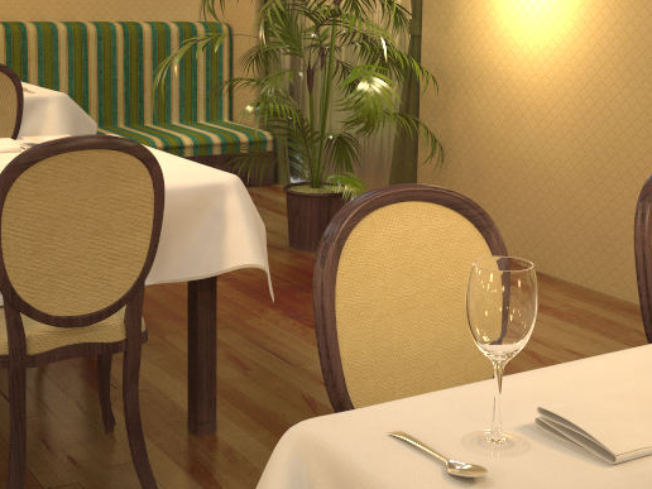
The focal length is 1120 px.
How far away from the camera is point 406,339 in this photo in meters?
1.99

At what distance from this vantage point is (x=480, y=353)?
2.09 meters

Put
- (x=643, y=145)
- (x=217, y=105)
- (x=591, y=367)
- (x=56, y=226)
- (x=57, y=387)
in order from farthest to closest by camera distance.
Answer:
(x=217, y=105) > (x=643, y=145) > (x=57, y=387) > (x=56, y=226) > (x=591, y=367)

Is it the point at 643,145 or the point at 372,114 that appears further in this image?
the point at 372,114

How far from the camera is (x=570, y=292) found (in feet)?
16.0

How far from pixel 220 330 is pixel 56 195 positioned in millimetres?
1750

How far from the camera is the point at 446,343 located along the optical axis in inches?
80.4

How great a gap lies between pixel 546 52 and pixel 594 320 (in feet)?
4.21

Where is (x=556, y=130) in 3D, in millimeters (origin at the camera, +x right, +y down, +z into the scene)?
(1042, -513, 5015)

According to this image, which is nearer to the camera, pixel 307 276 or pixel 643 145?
pixel 643 145

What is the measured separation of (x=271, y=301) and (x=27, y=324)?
1981 millimetres

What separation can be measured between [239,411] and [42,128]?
2276 mm

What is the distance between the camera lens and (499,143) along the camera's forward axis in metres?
5.36

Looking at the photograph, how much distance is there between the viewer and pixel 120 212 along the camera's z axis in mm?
2725

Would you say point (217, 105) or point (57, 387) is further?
point (217, 105)

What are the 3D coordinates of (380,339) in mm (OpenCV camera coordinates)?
(96, 164, 1965)

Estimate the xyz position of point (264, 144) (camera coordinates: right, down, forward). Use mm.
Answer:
(-393, -643, 7191)

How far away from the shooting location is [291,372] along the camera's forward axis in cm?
386

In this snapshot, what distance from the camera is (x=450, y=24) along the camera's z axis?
18.3 ft

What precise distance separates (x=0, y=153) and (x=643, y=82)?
101 inches

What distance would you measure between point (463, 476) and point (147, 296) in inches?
139

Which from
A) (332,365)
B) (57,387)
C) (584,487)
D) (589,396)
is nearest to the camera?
(584,487)

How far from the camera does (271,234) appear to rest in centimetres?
589
